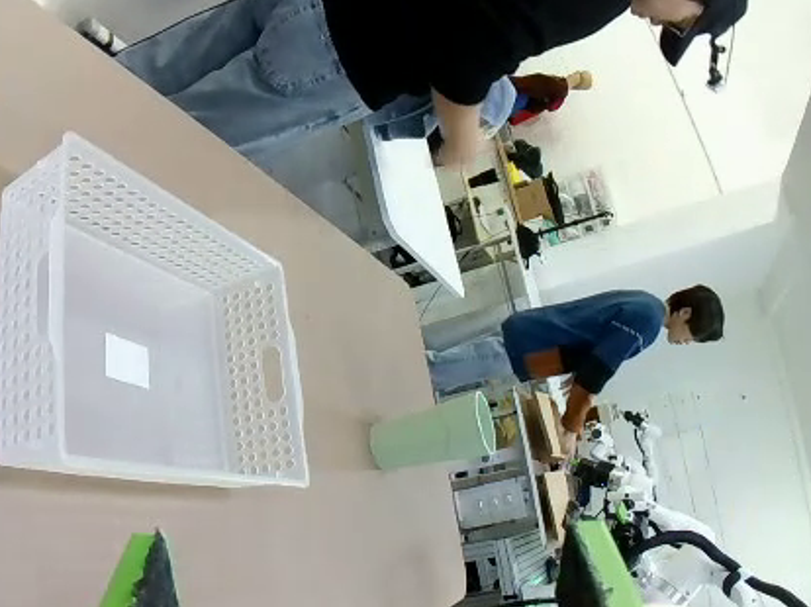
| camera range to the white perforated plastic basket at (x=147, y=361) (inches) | 22.0 |
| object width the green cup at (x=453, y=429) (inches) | 2.8 |
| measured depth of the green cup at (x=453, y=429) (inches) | 36.4 |
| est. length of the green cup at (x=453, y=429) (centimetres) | 16.7 |
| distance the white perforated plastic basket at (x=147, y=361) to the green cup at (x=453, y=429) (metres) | 0.486 |
